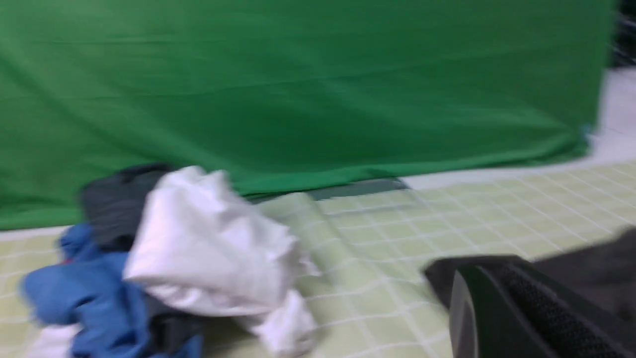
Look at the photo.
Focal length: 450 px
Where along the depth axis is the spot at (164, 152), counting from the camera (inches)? It's about 24.1 inches away.
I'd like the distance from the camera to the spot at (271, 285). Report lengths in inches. 15.5 inches from the camera.
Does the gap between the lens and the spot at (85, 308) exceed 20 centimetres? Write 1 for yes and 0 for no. 1
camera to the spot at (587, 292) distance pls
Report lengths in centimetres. Estimated at 43.7 centimetres.
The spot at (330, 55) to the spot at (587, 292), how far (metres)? About 0.418 metres.
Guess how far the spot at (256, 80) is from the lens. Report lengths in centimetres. I'd estimate 61.0 centimetres.
